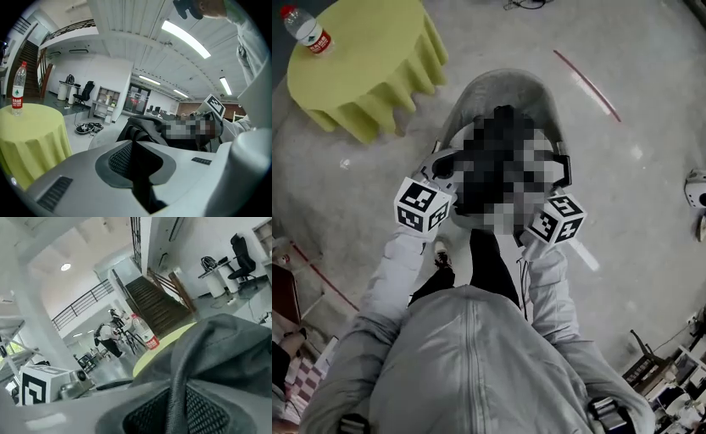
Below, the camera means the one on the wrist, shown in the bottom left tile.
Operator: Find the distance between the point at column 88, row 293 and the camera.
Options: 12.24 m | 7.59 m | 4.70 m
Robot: 7.59 m
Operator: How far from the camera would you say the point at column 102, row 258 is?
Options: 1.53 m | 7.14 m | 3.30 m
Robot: 7.14 m
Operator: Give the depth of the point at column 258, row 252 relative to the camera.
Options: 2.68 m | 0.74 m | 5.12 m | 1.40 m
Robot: 1.40 m
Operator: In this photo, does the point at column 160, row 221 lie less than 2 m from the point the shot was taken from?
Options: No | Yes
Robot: No
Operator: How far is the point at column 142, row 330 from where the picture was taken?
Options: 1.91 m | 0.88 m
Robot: 0.88 m
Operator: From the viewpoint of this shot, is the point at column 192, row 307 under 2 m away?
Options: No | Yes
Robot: No
